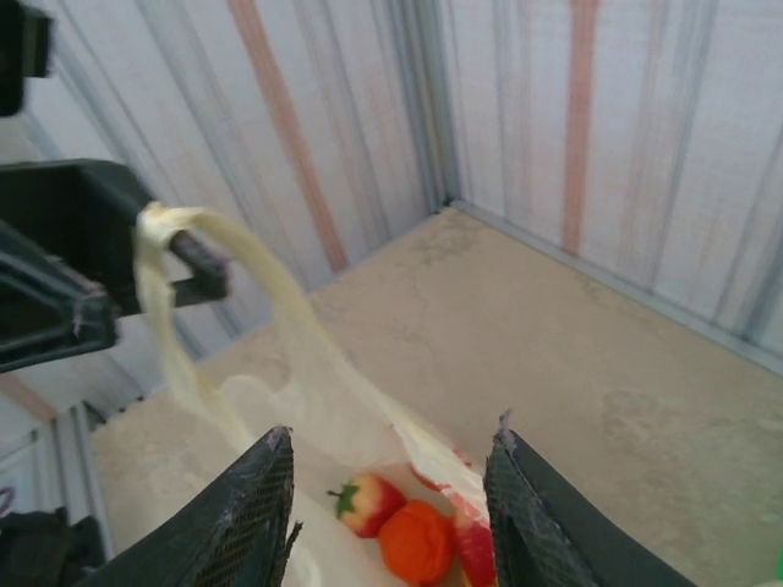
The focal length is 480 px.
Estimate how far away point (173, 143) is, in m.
0.657
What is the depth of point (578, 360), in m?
0.607
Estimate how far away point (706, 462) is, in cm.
48.5
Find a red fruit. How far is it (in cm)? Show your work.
Location: (368, 500)
Opposite edges: (343, 523), (383, 479)
Size in the image = √((383 − 343)² + (523 − 479)²) = 59 px
True size ≈ 5.6 cm
Distance = focal length × true size ÷ size in the image = 480 × 5.6 ÷ 59 = 45.6 cm
